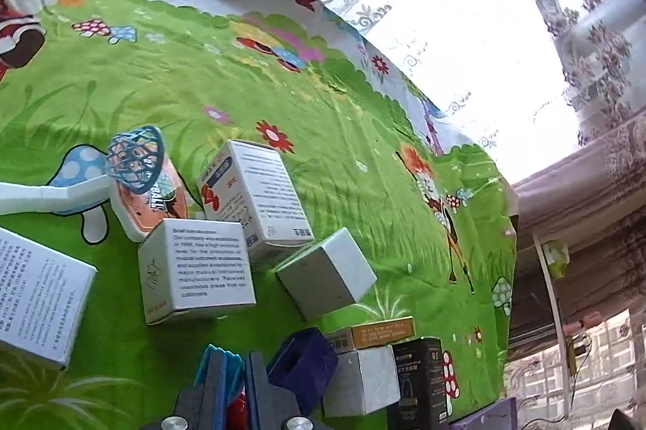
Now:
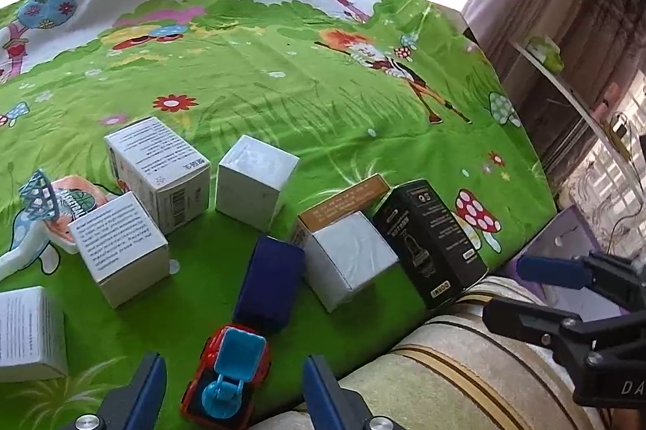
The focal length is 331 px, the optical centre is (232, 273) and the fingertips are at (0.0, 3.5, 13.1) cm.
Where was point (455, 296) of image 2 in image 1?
out of view
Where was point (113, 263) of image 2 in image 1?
[199, 297]
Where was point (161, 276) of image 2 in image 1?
[208, 316]
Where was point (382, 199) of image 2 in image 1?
[404, 340]
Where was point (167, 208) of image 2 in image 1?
[255, 257]
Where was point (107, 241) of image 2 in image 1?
[201, 267]
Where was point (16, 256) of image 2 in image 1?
[60, 199]
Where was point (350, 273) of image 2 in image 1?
[369, 399]
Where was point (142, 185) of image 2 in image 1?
[249, 222]
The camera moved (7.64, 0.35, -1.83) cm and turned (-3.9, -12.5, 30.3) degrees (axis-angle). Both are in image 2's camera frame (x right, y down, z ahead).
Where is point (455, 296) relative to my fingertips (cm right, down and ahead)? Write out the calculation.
Same point in image 1: out of view, so can't triangulate
Depth ≈ 17.6 cm
Right of the camera ≈ 14.3 cm
Down from the camera ≈ 1.5 cm
From the fingertips = (right, down, depth) − fingertips = (14.3, 1.5, 17.6) − (0.0, 3.5, 13.1) = (14.3, -2.0, 4.5) cm
Would the fingertips close on that exact spot? no
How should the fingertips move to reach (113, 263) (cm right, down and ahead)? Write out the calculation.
Same point in image 1: (199, 297)
Lens distortion: small
Without the rotation = (199, 297) rotated by (3.9, 12.5, -30.3) degrees = (279, 270)
Shift in x = 279 − 113 = 166 px
Pixels from centre = 279 − 232 = 47 px
Depth = (focal length × move right − pixels from centre × move ahead) ÷ shift = (331 × 7.64 − 47 × (-1.83)) ÷ 166 = (2528.84 − (-86.01)) ÷ 166 = 2614.85 ÷ 166 = 15.8 cm
Right of the camera ≈ -5.9 cm
Down from the camera ≈ -0.5 cm
From the fingertips = (right, down, depth) − fingertips = (-5.9, -0.5, 15.8) − (0.0, 3.5, 13.1) = (-5.9, -4.0, 2.7) cm
Would the fingertips close on that exact spot? no
